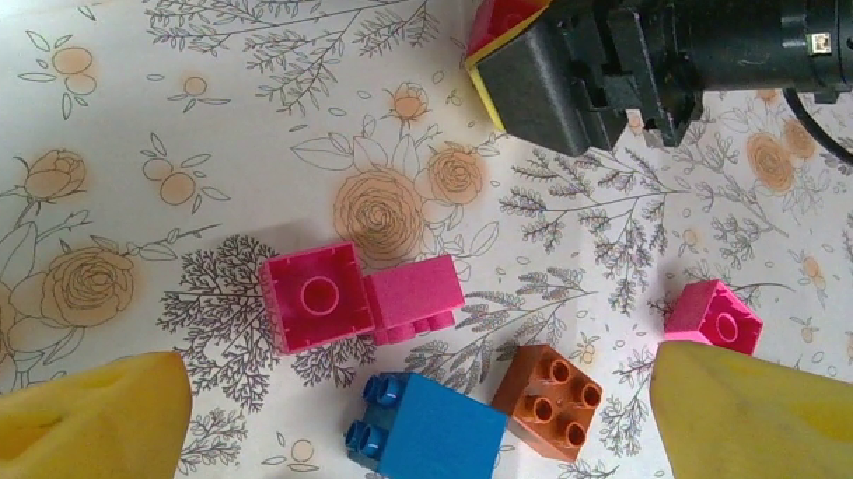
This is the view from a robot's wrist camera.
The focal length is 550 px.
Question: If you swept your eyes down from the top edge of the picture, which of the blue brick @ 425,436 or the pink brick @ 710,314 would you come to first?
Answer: the pink brick

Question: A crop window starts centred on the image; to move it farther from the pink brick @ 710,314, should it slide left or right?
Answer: left

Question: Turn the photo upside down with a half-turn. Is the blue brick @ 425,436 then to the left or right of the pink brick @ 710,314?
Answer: right

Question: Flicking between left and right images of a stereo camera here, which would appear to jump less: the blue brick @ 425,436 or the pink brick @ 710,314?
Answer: the pink brick

